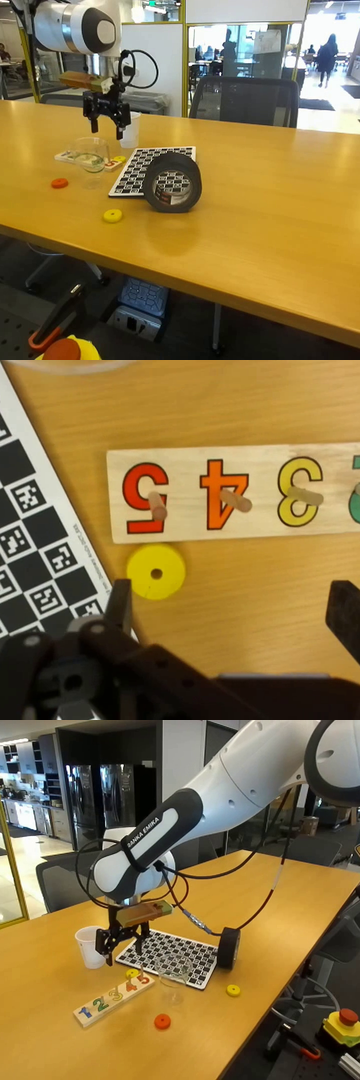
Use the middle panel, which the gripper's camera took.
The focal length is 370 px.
Operator: please estimate depth for the yellow circle near (160, 558)
Use a full sentence.
Robot: The yellow circle near (160, 558) has a depth from the camera of 0.223 metres.
Operator: Guess how far the wooden board near (190, 528) is from the lens. Use a full sentence.
Robot: The range from the camera to the wooden board near (190, 528) is 0.217 metres.
Operator: How wide is the yellow circle near (160, 558) from the gripper's point of view? Use a full sentence.
Robot: Measured across, the yellow circle near (160, 558) comes to 0.037 metres.
